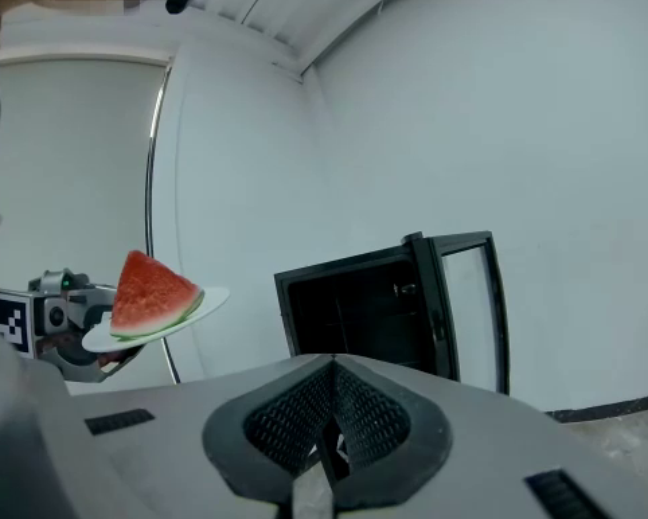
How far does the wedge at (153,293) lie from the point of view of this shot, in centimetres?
I'd estimate 12.8 centimetres.

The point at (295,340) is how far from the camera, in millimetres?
That's 507 millimetres.

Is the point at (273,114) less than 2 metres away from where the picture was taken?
yes

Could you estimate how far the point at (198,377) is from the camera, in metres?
Its depth is about 0.647 metres.

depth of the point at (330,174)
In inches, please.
The point at (330,174) sits about 51.6 inches away.

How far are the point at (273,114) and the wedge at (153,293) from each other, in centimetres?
It's about 142.1 centimetres.

